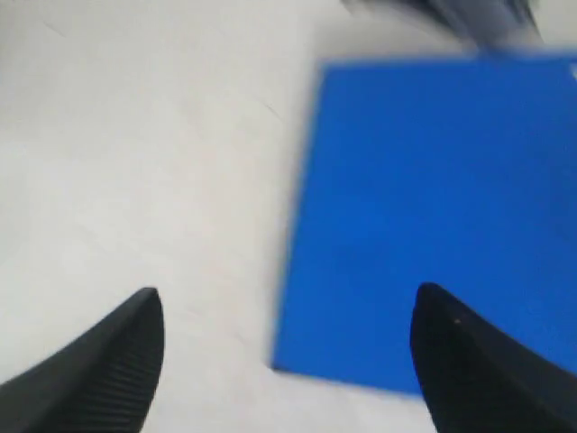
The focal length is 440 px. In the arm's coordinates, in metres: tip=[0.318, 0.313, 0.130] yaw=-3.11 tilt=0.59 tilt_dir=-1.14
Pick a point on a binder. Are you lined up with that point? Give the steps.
Binder: pixel (433, 199)
Where the gripper would land: (338, 298)
Error right in the picture ≈ 0.051 m
Error up in the picture ≈ 0.053 m
Picture right, in the arm's axes = (cos(yaw), sin(yaw)) = (cos(-3.11), sin(-3.11)) = (-1.000, -0.032)
Picture up, in the arm's axes = (-sin(yaw), cos(yaw)) = (0.032, -1.000)
Move = error right × picture right + error up × picture up = 0.051 × (-1.000, -0.032) + 0.053 × (0.032, -1.000) = (-0.049, -0.055) m
New position = tip + move = (0.318, 0.313) + (-0.049, -0.055) = (0.269, 0.258) m
Length of the move = √((-0.049)² + (-0.055)²) = 0.074 m
Lined up (within 0.02 m)? 0.074 ≥ 0.02, so no
